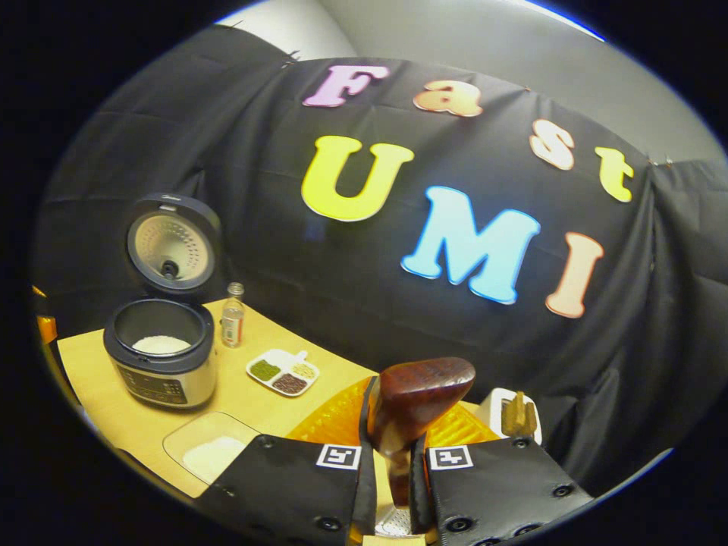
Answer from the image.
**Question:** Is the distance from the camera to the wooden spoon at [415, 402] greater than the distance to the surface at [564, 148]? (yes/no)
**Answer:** No.

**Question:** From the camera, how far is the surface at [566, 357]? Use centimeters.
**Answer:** 56.0 centimeters.

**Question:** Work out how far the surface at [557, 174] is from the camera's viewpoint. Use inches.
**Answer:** 21.7 inches.

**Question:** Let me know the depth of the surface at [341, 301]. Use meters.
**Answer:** 0.708 meters.

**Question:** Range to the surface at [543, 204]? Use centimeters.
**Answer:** 56.8 centimeters.

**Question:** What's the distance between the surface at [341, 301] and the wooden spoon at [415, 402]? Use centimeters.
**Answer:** 64.9 centimeters.

